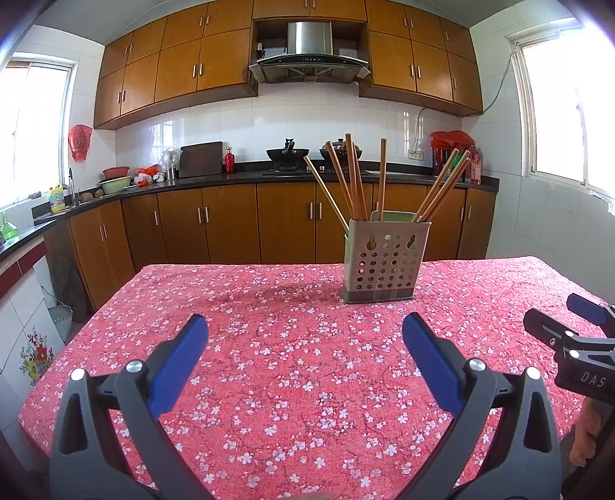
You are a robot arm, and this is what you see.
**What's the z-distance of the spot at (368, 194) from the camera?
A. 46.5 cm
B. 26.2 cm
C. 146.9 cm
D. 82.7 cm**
C

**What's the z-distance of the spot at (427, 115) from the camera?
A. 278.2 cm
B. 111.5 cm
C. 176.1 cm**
C

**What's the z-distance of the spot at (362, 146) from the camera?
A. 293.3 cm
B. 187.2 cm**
B

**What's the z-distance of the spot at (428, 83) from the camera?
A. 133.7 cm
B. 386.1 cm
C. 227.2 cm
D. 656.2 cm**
A

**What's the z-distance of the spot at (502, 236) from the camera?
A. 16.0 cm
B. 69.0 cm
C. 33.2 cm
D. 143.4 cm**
D

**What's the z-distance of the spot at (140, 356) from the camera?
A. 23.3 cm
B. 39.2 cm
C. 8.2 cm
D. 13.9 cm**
A

